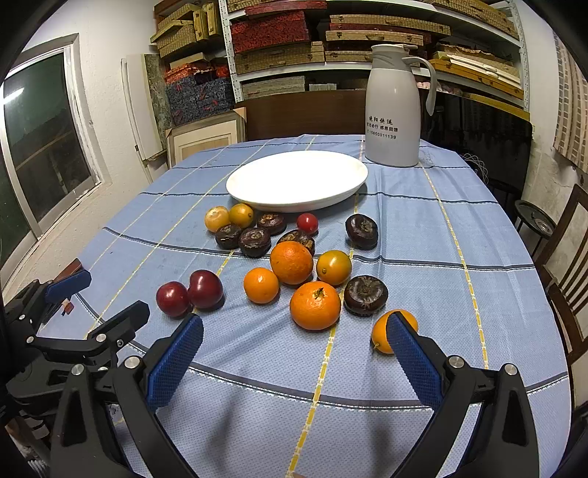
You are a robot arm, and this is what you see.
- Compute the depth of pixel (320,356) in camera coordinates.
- Somewhere near 7.0 inches.
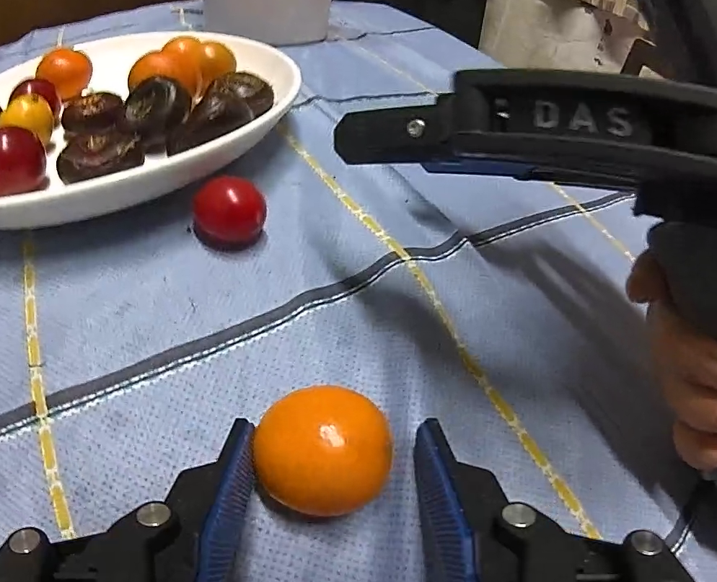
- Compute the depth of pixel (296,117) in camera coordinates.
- Somewhere near 11.0 inches.
